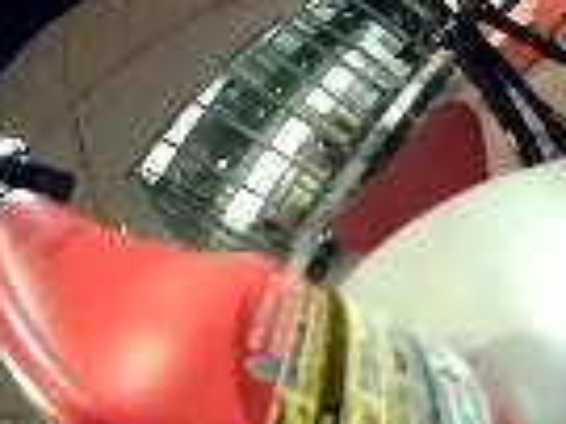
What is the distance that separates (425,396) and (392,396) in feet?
0.049

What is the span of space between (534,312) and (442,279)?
9.7 centimetres

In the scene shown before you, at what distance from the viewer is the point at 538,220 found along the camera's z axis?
0.156 m

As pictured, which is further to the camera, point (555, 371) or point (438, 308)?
point (438, 308)

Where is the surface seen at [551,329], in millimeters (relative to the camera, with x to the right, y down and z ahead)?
(126, 47, 107)

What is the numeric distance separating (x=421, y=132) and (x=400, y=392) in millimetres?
635

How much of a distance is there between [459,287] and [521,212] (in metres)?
0.069

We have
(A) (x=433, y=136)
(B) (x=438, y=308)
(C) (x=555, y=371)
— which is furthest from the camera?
(A) (x=433, y=136)

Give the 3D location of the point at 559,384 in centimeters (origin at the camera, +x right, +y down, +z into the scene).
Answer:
(11.7, 6.6, 8.6)

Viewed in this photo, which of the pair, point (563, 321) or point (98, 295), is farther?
point (563, 321)

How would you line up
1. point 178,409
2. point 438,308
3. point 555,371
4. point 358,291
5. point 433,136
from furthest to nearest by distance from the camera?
1. point 433,136
2. point 358,291
3. point 438,308
4. point 555,371
5. point 178,409

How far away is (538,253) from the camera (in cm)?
14.3

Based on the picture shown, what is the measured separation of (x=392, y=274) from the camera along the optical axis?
0.990ft

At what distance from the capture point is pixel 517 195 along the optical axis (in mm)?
187

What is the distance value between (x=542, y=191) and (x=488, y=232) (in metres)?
0.049

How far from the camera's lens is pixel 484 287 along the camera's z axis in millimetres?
171

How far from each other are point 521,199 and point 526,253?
0.162 ft

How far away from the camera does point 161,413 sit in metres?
0.061

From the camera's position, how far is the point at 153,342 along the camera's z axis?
7.0 cm

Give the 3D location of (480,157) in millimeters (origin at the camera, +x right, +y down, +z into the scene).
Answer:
(364, -130, 556)

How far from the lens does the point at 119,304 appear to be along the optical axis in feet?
0.253

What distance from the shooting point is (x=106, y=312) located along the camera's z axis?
7.5cm
